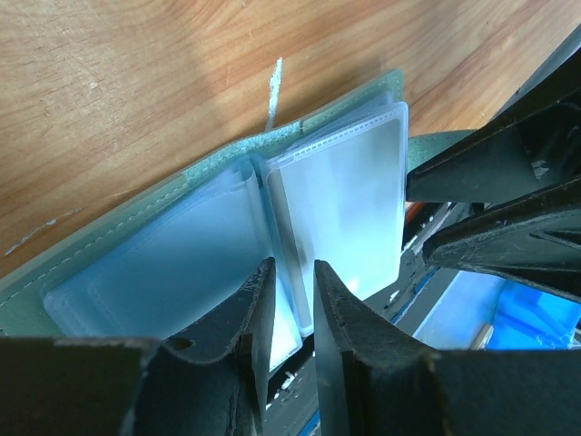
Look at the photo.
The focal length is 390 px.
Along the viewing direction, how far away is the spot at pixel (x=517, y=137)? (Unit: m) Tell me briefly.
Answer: Its depth is about 0.146 m.
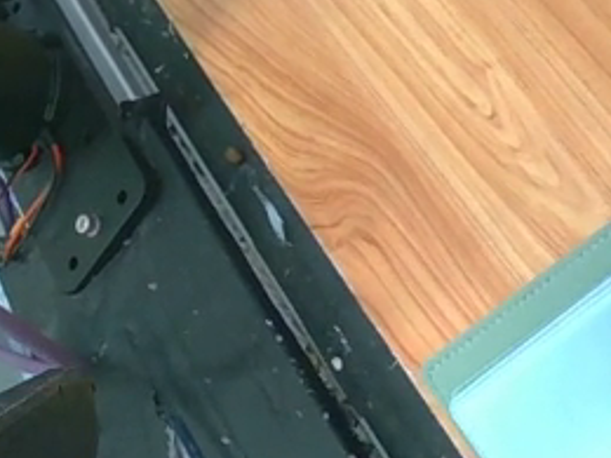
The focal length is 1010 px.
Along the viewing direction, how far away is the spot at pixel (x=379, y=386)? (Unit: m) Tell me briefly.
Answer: Its depth is about 0.352 m.
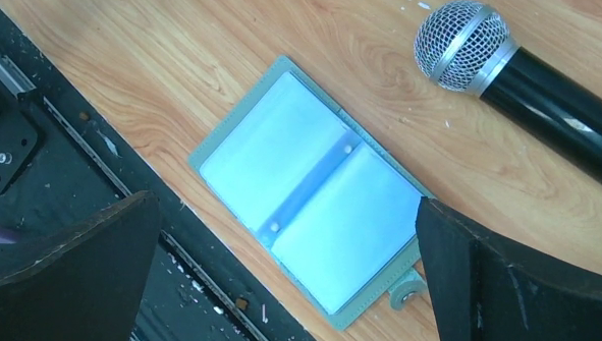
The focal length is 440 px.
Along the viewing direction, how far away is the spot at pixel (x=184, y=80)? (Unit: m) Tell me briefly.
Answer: Its depth is about 0.328 m.
